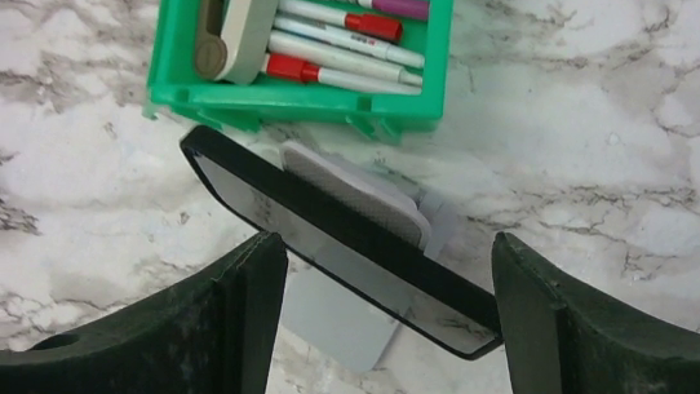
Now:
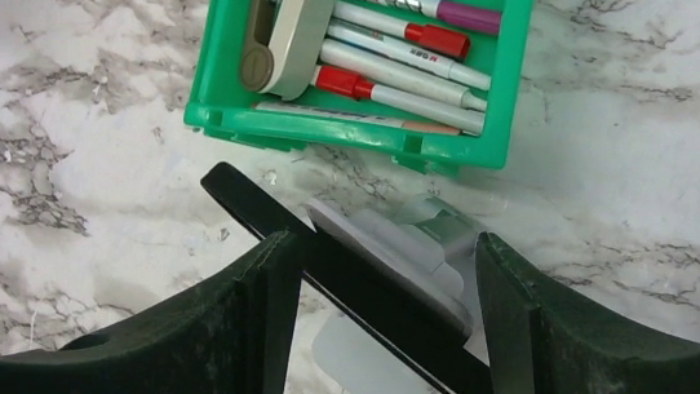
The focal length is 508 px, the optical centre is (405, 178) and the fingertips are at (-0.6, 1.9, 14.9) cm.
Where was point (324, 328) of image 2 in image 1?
[292, 288]
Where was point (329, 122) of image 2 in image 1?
[287, 93]
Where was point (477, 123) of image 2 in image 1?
[414, 91]
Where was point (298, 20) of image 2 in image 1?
[248, 11]
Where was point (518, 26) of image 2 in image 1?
[444, 8]
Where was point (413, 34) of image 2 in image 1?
[352, 22]
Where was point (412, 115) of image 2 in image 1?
[356, 91]
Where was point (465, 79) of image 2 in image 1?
[401, 59]
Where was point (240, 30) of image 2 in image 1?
[192, 23]
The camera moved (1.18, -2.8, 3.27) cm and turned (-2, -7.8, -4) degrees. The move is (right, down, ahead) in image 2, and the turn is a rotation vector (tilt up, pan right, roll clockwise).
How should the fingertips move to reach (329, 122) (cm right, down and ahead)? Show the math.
Match in image 1: (287, 93)
Lens distortion: small
With the camera's turn undone = (287, 93) rotated by (2, 7.8, 4) degrees = (364, 71)
Parallax in y = 71 − 122 = -51 px
Pixels from centre = 71 − 178 = -107 px
Depth = (focal length × move down − pixels from centre × move ahead) / parallax = (508 × (-2.8) − (-107) × 3.27) / (-51) = (-1422.4 − (-349.89)) / (-51) = -1072.51 / (-51) = 21.0 cm
Right of the camera = (x − centre x) × depth / focal length = (329 − 405) × 21.0 / 508 = -3.1 cm
Down from the camera = (y − centre y) × depth / focal length = (122 − 178) × 21.0 / 508 = -2.3 cm
From the fingertips = (right, down, depth) − fingertips = (-3.1, -2.3, 21.0) − (-0.6, 1.9, 14.9) = (-2.5, -4.2, 6.1) cm
Would closing now pinch that exact spot? no
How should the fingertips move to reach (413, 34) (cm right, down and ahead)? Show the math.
Match in image 1: (352, 22)
Lens distortion: small
With the camera's turn undone = (352, 22) rotated by (2, 7.8, 4) degrees = (433, 2)
Parallax in y = 2 − 34 = -32 px
Pixels from centre = 2 − 178 = -176 px
Depth = (focal length × move down − pixels from centre × move ahead) / parallax = (508 × (-2.8) − (-176) × 3.27) / (-32) = (-1422.4 − (-575.52)) / (-32) = -846.88 / (-32) = 26.5 cm
Right of the camera = (x − centre x) × depth / focal length = (413 − 405) × 26.5 / 508 = 0.4 cm
Down from the camera = (y − centre y) × depth / focal length = (34 − 178) × 26.5 / 508 = -7.5 cm
From the fingertips = (right, down, depth) − fingertips = (0.4, -7.5, 26.5) − (-0.6, 1.9, 14.9) = (1.0, -9.4, 11.6) cm
Would closing now pinch that exact spot? no
